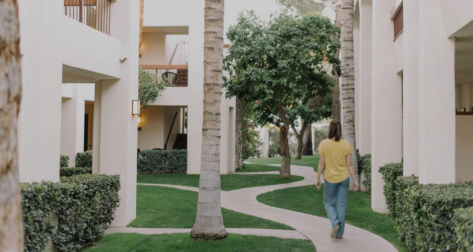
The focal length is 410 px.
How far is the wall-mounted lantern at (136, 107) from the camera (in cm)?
779.7
